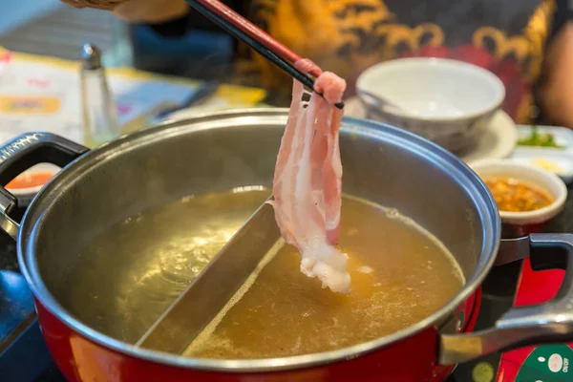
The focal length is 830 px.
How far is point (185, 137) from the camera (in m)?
0.589
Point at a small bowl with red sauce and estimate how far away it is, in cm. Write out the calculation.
Location: (522, 194)
Edge pixels: (475, 162), (554, 217)
Apparent size = √((554 - 475)² + (217 - 162)²) = 96 px
Real size ≈ 7.0 cm
Depth = focal length · real size / apparent size = 830 · 7.0 / 96 = 60.5 cm
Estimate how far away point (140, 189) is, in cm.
58.8
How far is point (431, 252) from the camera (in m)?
0.560
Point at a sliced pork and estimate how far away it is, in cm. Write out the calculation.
Location: (313, 180)
Edge pixels: (307, 61), (323, 286)
Apparent size = √((323 - 307)² + (286 - 61)²) = 226 px
Real size ≈ 13.9 cm
Depth = focal length · real size / apparent size = 830 · 13.9 / 226 = 51.0 cm
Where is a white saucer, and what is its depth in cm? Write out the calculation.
Location: (485, 145)
Edge pixels: (346, 109), (516, 143)
Apparent size = √((516 - 346)² + (143 - 109)²) = 173 px
Real size ≈ 14.1 cm
Depth = focal length · real size / apparent size = 830 · 14.1 / 173 = 67.6 cm
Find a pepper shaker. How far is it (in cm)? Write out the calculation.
Location: (96, 99)
Edge pixels: (89, 44), (101, 142)
Apparent size = √((101 - 89)² + (142 - 44)²) = 99 px
Real size ≈ 8.4 cm
Depth = focal length · real size / apparent size = 830 · 8.4 / 99 = 70.4 cm
